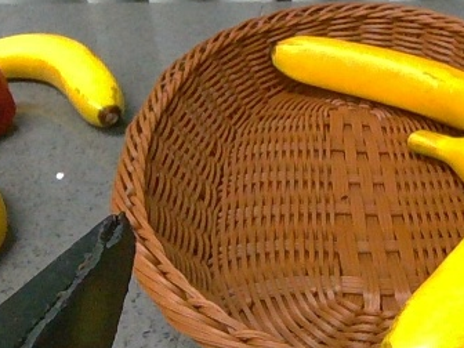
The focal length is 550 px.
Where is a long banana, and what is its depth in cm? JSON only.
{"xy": [406, 80], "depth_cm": 38.3}
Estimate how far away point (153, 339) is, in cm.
25.8
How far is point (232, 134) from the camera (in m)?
0.380
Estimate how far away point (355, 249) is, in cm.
29.2
